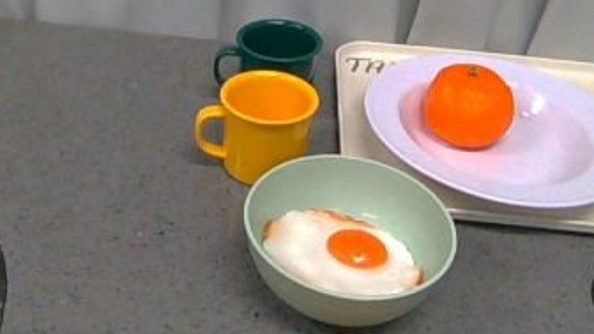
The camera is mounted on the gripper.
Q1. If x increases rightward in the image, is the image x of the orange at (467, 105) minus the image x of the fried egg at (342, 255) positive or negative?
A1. Positive

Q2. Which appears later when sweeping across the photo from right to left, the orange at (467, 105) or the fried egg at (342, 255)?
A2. The fried egg

